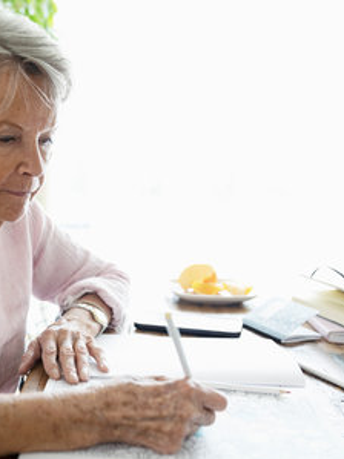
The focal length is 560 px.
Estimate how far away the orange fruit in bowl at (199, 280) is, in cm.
145.6
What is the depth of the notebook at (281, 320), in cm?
120.8
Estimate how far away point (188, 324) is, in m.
1.186
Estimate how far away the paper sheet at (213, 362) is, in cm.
93.8
